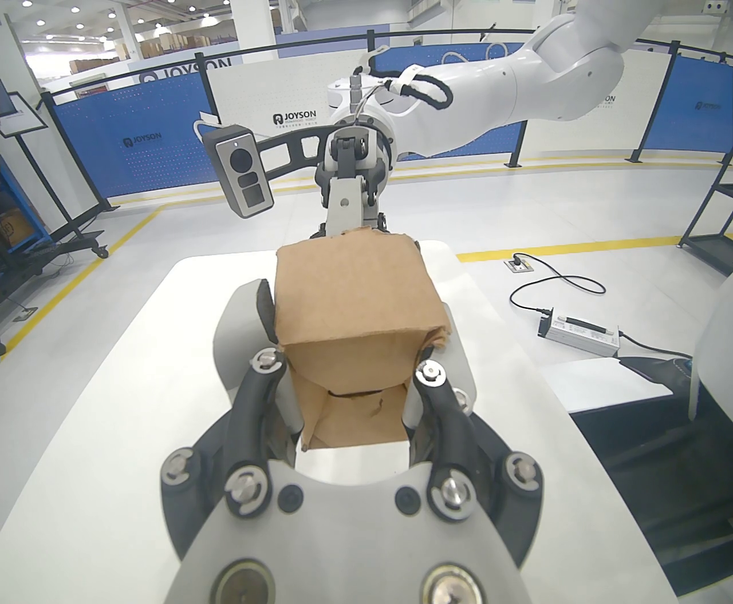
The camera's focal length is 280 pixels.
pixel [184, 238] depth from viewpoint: 212 cm
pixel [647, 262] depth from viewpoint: 143 cm
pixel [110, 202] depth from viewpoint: 291 cm
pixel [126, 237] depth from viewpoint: 226 cm
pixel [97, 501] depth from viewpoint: 24 cm
